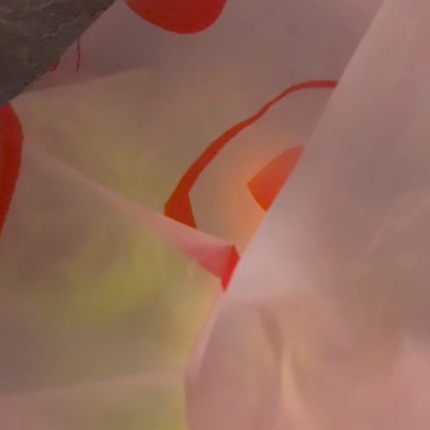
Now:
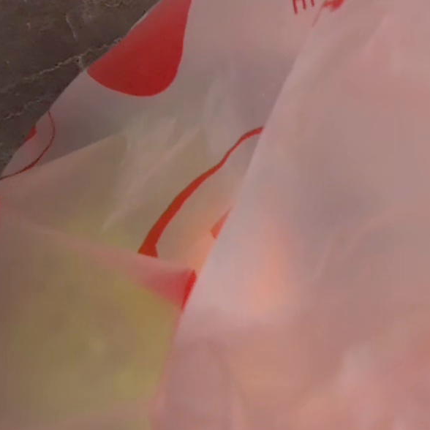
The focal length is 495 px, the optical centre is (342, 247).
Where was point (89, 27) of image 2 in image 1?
out of view
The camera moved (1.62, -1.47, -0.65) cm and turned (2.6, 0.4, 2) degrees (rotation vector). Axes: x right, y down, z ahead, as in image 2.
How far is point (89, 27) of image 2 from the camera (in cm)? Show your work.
In image 1: out of view, so can't triangulate
Estimated depth ≈ 24.1 cm
